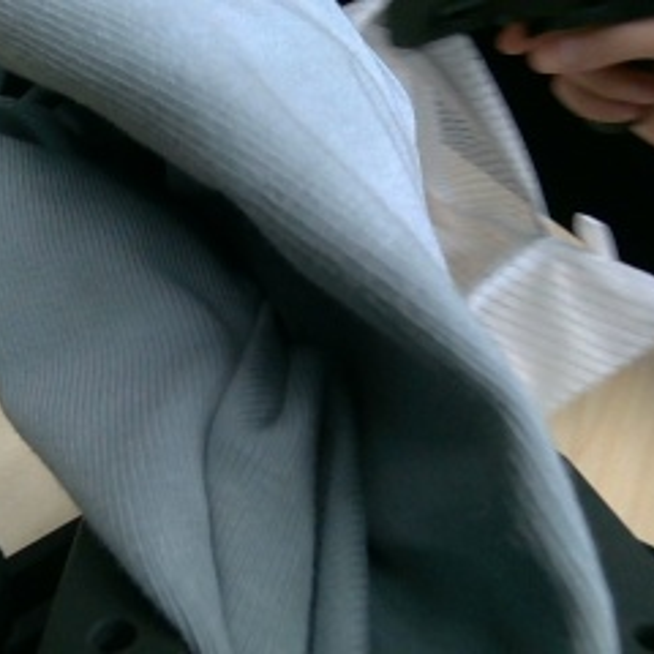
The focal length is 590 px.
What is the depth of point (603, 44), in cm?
23.9
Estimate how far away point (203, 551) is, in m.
0.061
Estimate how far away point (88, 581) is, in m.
0.060
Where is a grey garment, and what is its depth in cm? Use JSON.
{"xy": [271, 410], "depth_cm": 7.5}
